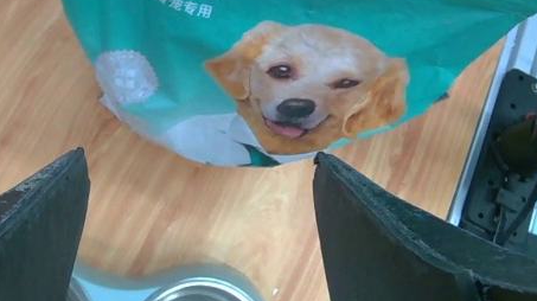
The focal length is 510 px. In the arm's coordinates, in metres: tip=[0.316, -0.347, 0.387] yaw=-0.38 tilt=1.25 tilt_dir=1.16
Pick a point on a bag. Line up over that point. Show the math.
Bag: pixel (281, 24)
Where the gripper would land: (160, 250)
Error right in the picture: about 0.045 m
Error up in the picture: about 0.082 m
Picture right, in the arm's axes = (cos(yaw), sin(yaw)) = (cos(-0.38), sin(-0.38)) = (0.929, -0.371)
Picture up, in the arm's axes = (-sin(yaw), cos(yaw)) = (0.371, 0.929)
Move = error right * picture right + error up * picture up = 0.045 * (0.929, -0.371) + 0.082 * (0.371, 0.929) = (0.072, 0.059) m
Target = tip + move = (0.316, -0.347) + (0.072, 0.059) = (0.388, -0.288) m
Length of the move = sqrt(0.072^2 + 0.059^2) = 0.093 m
Lined up already (within 0.02 m)? 0.093 >= 0.02, so no
